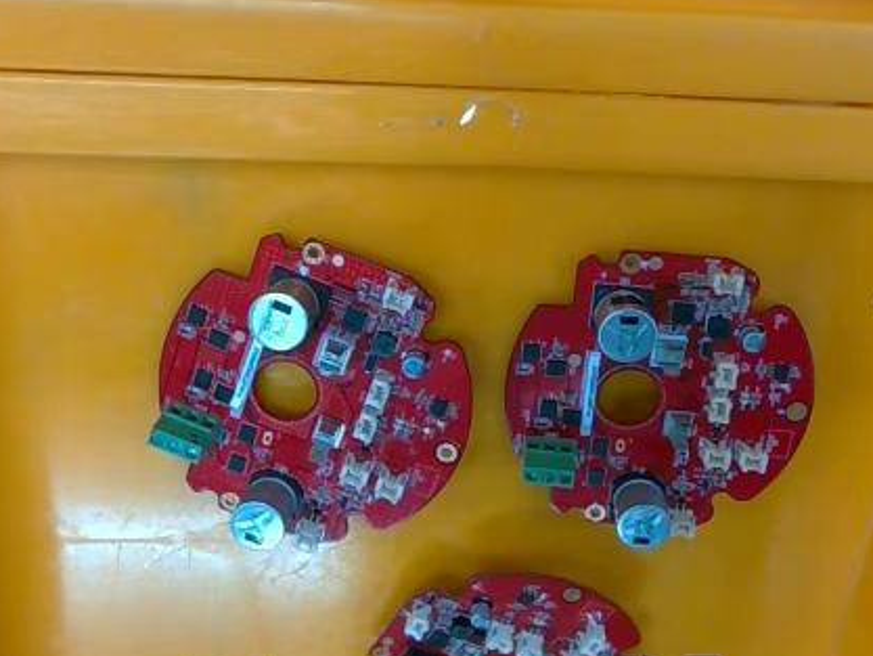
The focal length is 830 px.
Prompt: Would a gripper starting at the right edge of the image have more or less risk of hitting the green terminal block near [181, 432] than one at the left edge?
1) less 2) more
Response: 1

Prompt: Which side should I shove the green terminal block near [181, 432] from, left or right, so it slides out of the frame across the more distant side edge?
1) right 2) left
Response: 2

